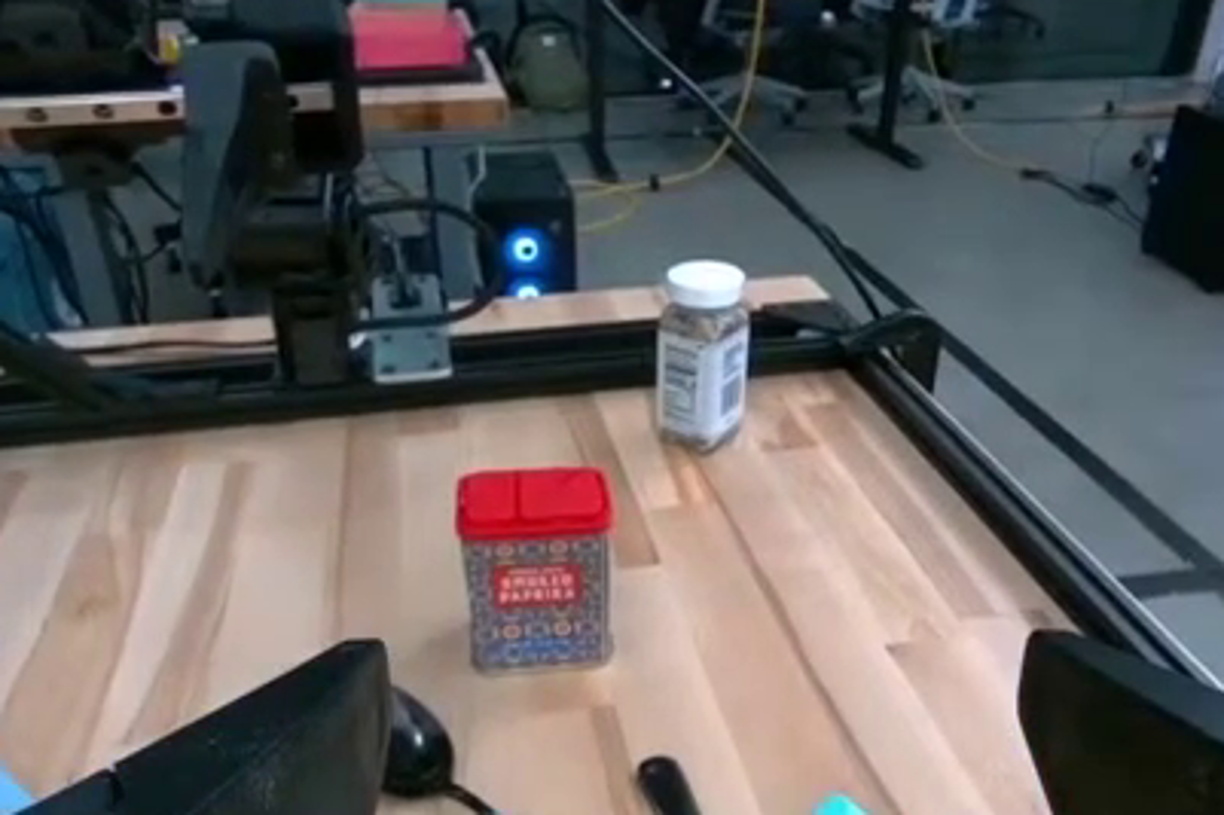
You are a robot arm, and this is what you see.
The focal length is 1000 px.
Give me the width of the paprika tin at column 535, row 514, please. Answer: 0.061 m
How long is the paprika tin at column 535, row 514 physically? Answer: 0.089 m
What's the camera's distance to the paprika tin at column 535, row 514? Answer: 0.414 m
